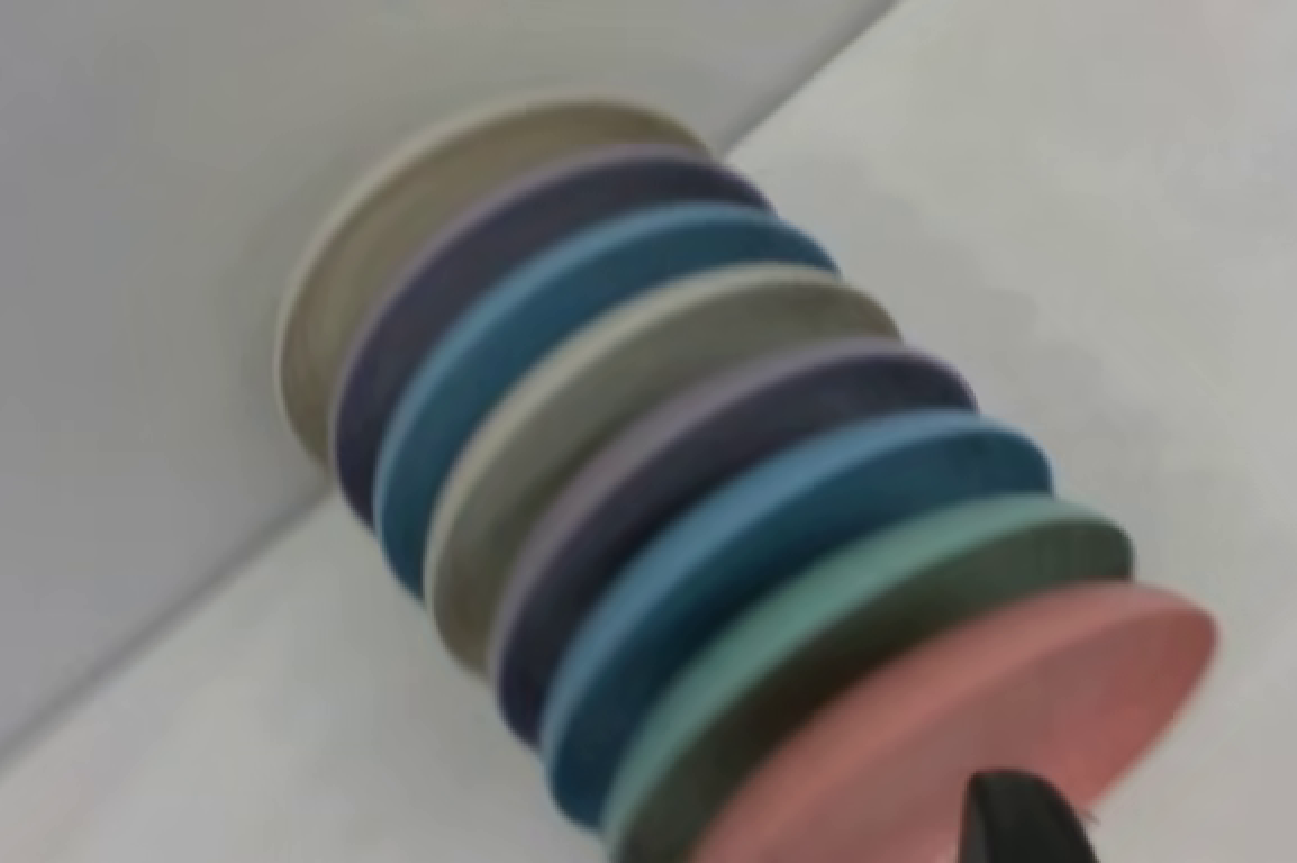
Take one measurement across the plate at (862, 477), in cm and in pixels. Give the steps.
Actual size ≈ 16.0 cm
Edge pixels: (543, 741), (978, 418)
Size in pixels = √((978 − 543)² + (741 − 418)²) = 542 px
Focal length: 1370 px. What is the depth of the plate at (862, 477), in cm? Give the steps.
Distance = focal length × actual size / size in pixels = 1370 × 16.0 / 542 = 40.4 cm
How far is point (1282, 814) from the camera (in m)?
0.50
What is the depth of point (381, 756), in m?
0.59
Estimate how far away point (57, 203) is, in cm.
48.2
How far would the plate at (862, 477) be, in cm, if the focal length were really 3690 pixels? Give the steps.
Distance = focal length × actual size / size in pixels = 3690 × 16.0 / 542 = 108.9 cm
